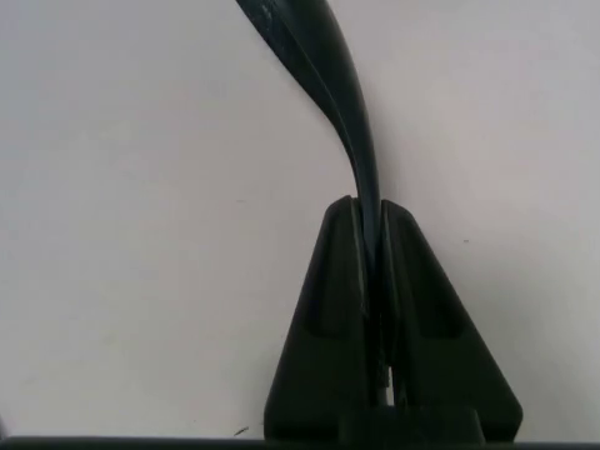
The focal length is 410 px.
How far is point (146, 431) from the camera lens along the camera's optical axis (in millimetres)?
153

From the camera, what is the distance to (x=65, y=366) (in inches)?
5.98

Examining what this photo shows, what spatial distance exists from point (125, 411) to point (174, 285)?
0.154ft

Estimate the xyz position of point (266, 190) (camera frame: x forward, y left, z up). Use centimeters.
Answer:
(17.0, 1.3, 1.4)

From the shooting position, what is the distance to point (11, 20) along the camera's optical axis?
174 mm

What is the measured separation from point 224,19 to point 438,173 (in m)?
0.118

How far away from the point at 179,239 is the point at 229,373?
0.180 feet

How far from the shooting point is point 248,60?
18.1 cm

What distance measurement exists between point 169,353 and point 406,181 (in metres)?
0.118

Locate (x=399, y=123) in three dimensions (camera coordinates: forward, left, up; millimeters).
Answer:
(182, -45, 47)

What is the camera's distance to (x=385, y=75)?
185 mm

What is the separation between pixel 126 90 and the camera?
0.567 ft

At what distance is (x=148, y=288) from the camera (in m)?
0.159

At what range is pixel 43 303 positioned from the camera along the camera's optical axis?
0.509 feet

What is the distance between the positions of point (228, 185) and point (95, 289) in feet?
0.204

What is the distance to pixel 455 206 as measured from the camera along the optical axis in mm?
178

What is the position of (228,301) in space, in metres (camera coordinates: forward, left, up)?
(0.161, 0.027, -0.030)
